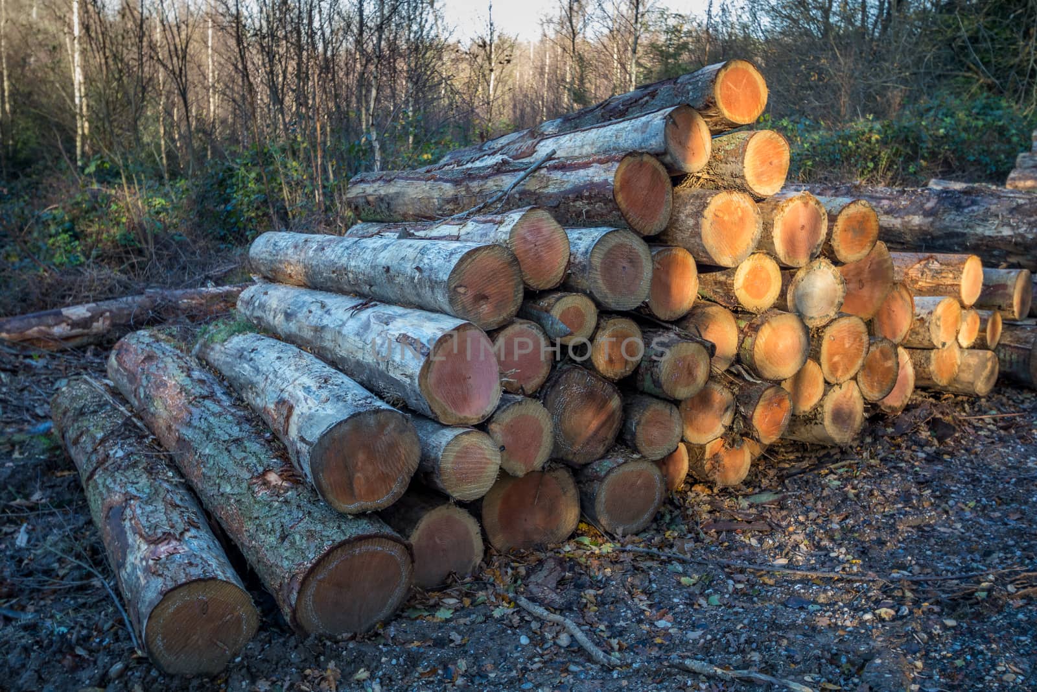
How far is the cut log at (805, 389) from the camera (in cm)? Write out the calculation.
Edge pixels: (812, 359), (794, 414)
Actual size: about 38.0 cm
Apparent size = sqrt((812 - 794)^2 + (414 - 359)^2) = 58 px
Focal length: about 700 px
Distance = focal length * actual size / apparent size = 700 * 38.0 / 58 = 458.6 cm
